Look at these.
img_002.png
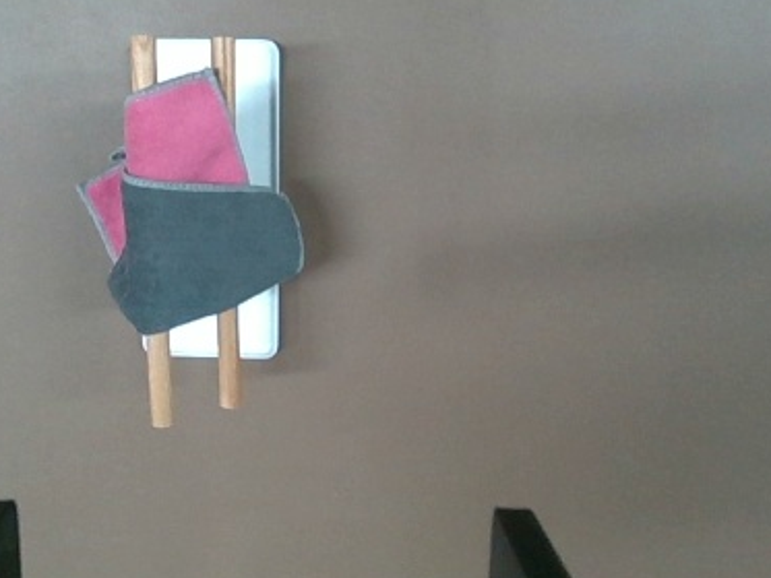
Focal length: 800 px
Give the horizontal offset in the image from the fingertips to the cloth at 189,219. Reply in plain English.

I need to move sideways to line up with the cloth at 189,219, and the move is 0.061m to the left.

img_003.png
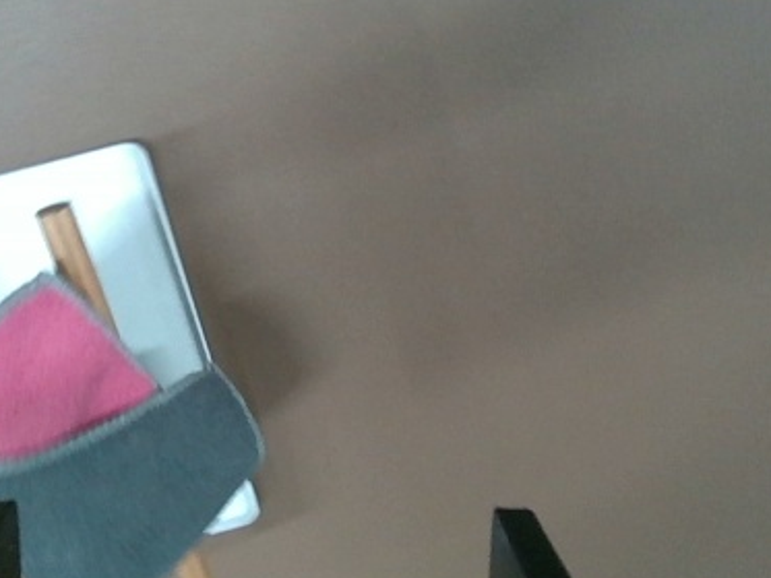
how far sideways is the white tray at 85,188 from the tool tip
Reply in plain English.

The sideways correction needed to align the end effector with the white tray at 85,188 is 0.102m to the left.

